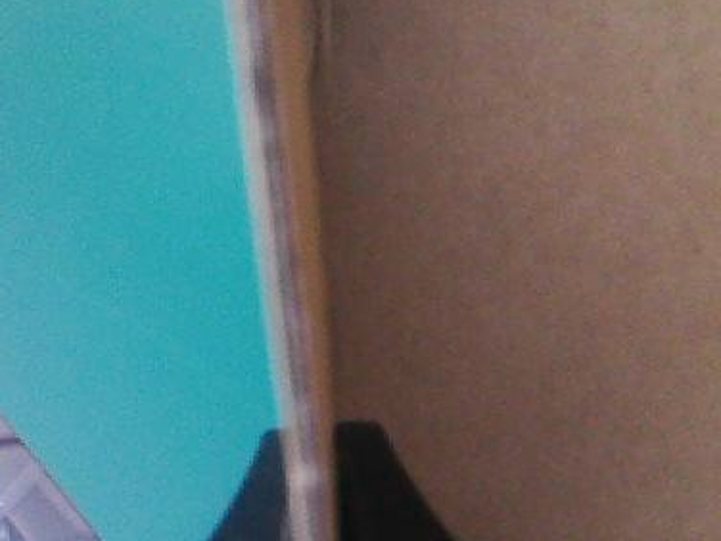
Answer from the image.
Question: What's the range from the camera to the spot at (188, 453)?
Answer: 18.1 inches.

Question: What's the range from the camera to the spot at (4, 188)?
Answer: 19.7 inches.

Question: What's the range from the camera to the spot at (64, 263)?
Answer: 19.1 inches.

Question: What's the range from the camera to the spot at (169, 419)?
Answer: 18.2 inches.

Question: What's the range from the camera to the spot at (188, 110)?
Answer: 15.1 inches.

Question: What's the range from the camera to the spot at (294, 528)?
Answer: 3.6 inches.

